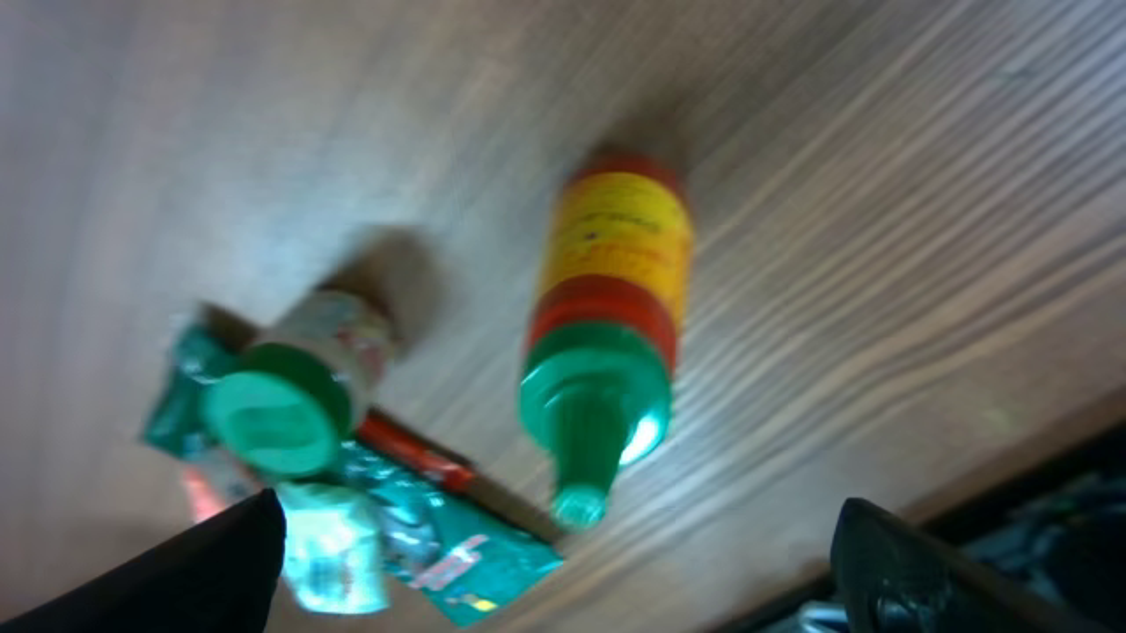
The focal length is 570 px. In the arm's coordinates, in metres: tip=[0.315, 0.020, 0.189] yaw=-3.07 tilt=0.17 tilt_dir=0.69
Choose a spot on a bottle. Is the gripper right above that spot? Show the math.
Bottle: at (607, 315)
Where the gripper would land: (588, 353)
Offset right in the picture ~ 0.003 m
Offset up in the picture ~ 0.003 m
Picture right, in the arm's axes = (cos(yaw), sin(yaw)) = (cos(-3.07), sin(-3.07)) = (-0.997, -0.072)
Picture up, in the arm's axes = (-sin(yaw), cos(yaw)) = (0.072, -0.997)
Move = offset right * picture right + offset up * picture up = 0.003 * (-0.997, -0.072) + 0.003 * (0.072, -0.997) = (-0.003, -0.003) m
New position = tip + move = (0.315, 0.020) + (-0.003, -0.003) = (0.312, 0.017) m
Distance to move = sqrt((-0.003)**2 + (-0.003)**2) = 0.004 m
Lined up (within 0.02 m)? 0.004 < 0.02, so yes
